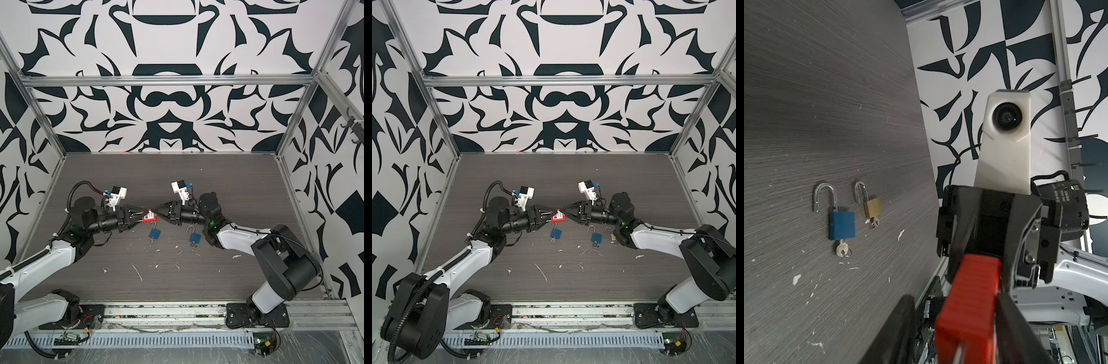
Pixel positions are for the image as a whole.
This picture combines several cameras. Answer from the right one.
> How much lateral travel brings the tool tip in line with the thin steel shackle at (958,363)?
Right 0.2 cm.
